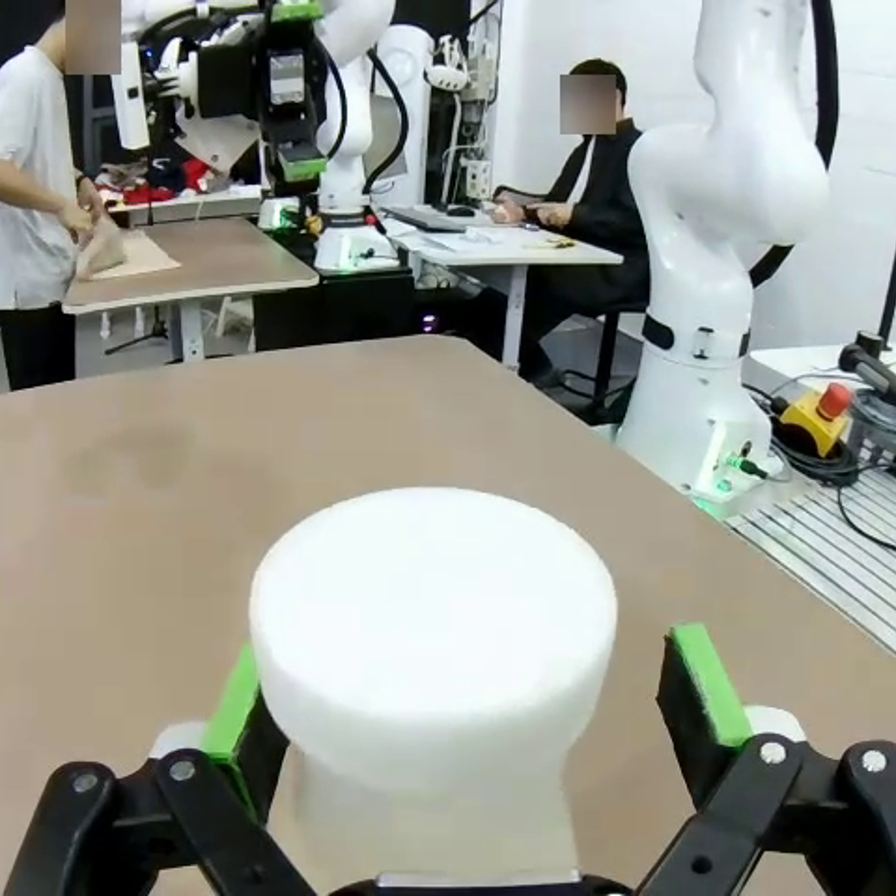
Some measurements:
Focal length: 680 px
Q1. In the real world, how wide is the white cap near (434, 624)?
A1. Approx. 5cm

